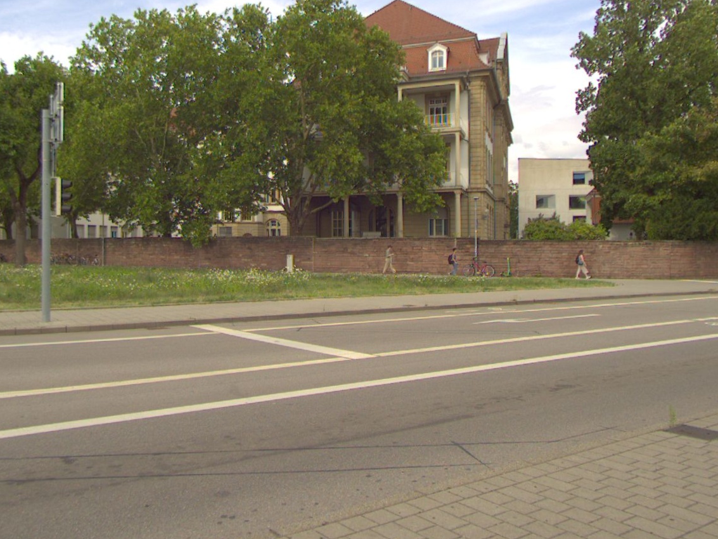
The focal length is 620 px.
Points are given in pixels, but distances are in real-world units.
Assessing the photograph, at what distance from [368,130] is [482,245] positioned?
9868 millimetres

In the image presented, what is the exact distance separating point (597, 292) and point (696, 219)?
64.7 feet

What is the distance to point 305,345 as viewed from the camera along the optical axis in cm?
1049

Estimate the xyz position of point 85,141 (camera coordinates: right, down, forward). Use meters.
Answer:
(-19.65, -8.84, 42.27)

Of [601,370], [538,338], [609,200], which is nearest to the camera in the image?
[601,370]

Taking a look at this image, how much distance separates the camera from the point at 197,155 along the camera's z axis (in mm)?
38700

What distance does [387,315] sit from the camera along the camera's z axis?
15.8 meters

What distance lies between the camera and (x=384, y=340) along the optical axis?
11245mm

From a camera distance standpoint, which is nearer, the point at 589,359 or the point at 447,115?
the point at 589,359

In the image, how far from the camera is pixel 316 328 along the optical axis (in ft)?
43.2

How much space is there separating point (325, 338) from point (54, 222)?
70434 mm

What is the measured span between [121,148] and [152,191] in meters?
6.97

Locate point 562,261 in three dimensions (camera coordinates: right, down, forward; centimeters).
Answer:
(1214, -51, 4015)

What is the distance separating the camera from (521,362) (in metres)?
9.07

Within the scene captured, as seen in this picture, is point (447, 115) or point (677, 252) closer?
point (677, 252)

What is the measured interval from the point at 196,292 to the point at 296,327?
22.1 feet

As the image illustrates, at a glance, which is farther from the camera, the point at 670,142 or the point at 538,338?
the point at 670,142

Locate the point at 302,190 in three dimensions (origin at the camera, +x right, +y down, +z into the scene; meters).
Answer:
(-4.86, -6.44, 52.68)

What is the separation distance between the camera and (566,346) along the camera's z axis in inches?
422

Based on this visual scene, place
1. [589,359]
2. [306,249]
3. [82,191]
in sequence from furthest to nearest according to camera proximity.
[82,191], [306,249], [589,359]

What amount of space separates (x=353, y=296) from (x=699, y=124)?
30.8 meters

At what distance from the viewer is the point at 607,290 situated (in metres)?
26.3

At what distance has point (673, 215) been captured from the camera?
4168 cm
